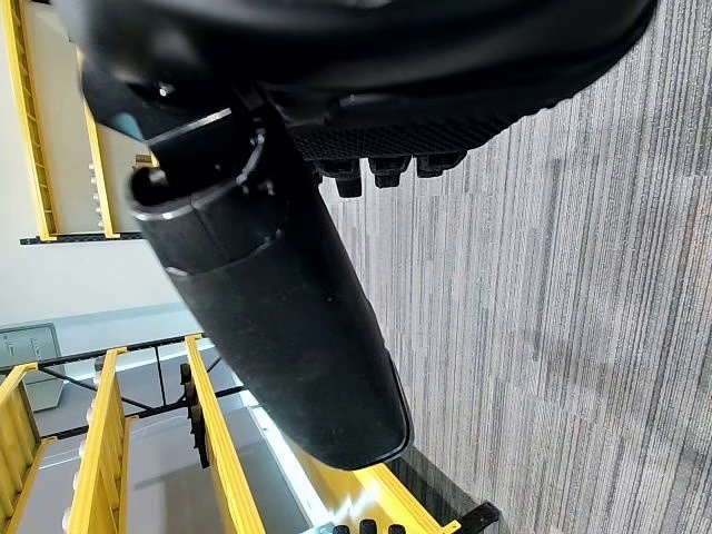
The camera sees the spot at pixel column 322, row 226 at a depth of 6 centimetres.
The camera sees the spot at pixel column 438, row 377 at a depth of 101 centimetres.
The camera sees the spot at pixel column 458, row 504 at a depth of 97 centimetres.
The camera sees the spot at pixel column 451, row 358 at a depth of 96 centimetres.
